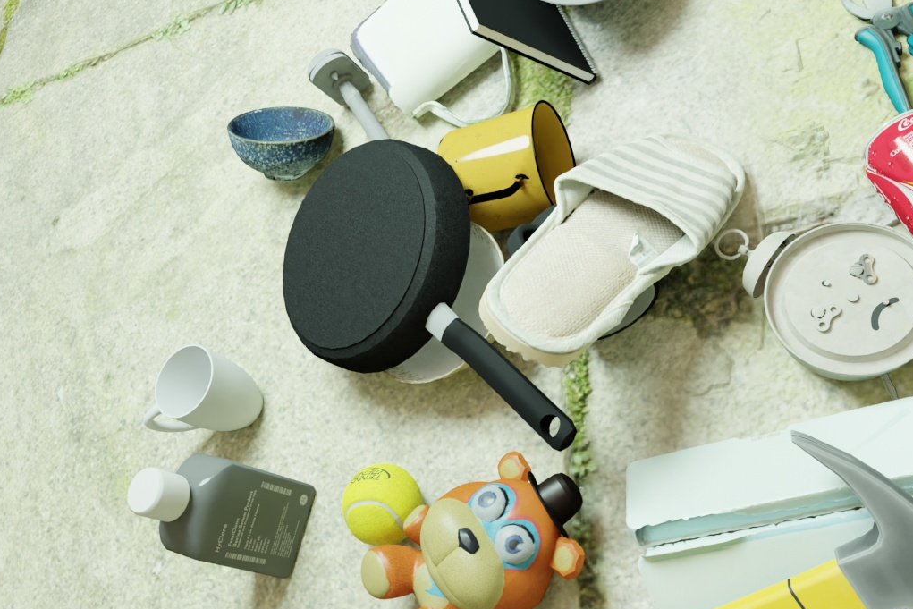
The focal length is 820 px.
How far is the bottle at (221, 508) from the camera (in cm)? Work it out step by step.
Edges: (129, 486), (302, 539)
True size parallel to the image plane: about 15.0 cm
Size in the image = sqrt((302 - 129)^2 + (539 - 486)^2) = 181 px
Depth = focal length * true size / size in the image = 820 * 15.0 / 181 = 68.0 cm
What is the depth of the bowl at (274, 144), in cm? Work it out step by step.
Edges: (228, 137), (333, 137)
True size parallel to the image plane: about 11.4 cm
Size in the image = 333 - 228 = 105 px
Depth = focal length * true size / size in the image = 820 * 11.4 / 105 = 89.0 cm
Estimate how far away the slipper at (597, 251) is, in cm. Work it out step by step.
Edges: (494, 339), (712, 146)
True size parallel to the image plane: about 20.9 cm
Size in the image = sqrt((712 - 494)^2 + (339 - 146)^2) = 291 px
Depth = focal length * true size / size in the image = 820 * 20.9 / 291 = 58.9 cm
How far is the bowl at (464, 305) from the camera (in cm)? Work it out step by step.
Edges: (492, 235), (406, 383)
True size parallel to the image plane: about 14.6 cm
Size in the image = sqrt((492 - 406)^2 + (383 - 235)^2) = 171 px
Depth = focal length * true size / size in the image = 820 * 14.6 / 171 = 70.0 cm
